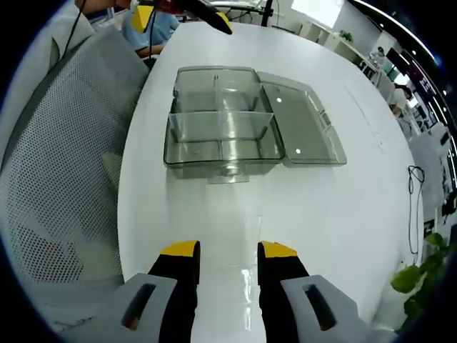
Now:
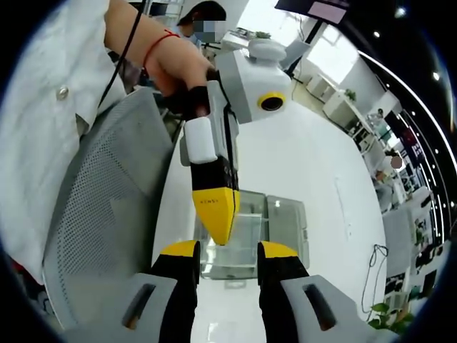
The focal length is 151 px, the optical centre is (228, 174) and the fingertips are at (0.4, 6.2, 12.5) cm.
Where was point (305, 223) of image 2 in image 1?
[321, 106]
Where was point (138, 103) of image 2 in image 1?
[109, 32]
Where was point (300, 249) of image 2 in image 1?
[324, 137]
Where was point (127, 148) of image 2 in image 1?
[99, 72]
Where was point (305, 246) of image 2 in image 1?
[331, 133]
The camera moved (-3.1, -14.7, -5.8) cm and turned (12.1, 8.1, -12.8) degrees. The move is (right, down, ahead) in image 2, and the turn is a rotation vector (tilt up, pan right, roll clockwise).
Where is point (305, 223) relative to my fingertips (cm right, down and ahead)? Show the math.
Match in image 1: (321, 106)
Lens distortion: too large to triangulate
Estimated depth ≈ 30.8 cm
Right of the camera ≈ 17.8 cm
Down from the camera ≈ 11.3 cm
From the fingertips = (right, down, depth) - fingertips = (17.8, 11.3, 30.8) - (0.4, 6.2, 12.5) = (17.4, 5.1, 18.3) cm
Would closing now pinch that exact spot? no
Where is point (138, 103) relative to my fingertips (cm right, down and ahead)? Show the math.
Match in image 1: (109, 32)
Lens distortion: too large to triangulate
Estimated depth ≈ 19.4 cm
Right of the camera ≈ -14.8 cm
Down from the camera ≈ -11.5 cm
From the fingertips = (right, down, depth) - fingertips = (-14.8, -11.5, 19.4) - (0.4, 6.2, 12.5) = (-15.2, -17.7, 6.9) cm
Would closing now pinch that exact spot? no
